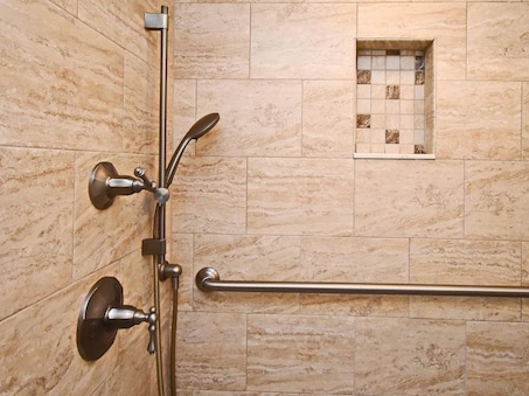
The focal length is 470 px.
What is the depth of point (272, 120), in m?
1.277
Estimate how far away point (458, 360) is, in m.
1.255
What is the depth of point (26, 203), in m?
0.734
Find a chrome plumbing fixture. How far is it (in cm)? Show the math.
Position in the image: (109, 319)
Edges: (77, 344), (153, 307)
Size in the image = √((153 - 77)² + (344 - 307)²) = 85 px
True size ≈ 16.5 cm
Depth = focal length · true size / size in the image = 470 · 16.5 / 85 = 91.2 cm
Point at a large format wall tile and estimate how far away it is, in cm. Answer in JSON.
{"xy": [53, 77], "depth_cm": 78.7}
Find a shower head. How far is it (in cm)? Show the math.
Position in the image: (187, 139)
Edges: (166, 187), (211, 113)
Size in the image = √((211 - 166)² + (187 - 113)²) = 87 px
True size ≈ 21.8 cm
Depth = focal length · true size / size in the image = 470 · 21.8 / 87 = 117.8 cm
